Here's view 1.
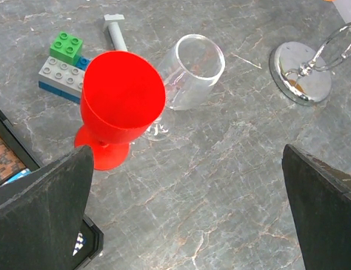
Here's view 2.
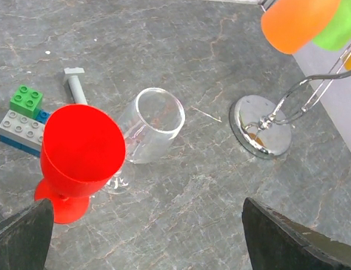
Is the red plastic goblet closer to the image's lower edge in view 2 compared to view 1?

yes

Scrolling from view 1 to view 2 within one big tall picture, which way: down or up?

up

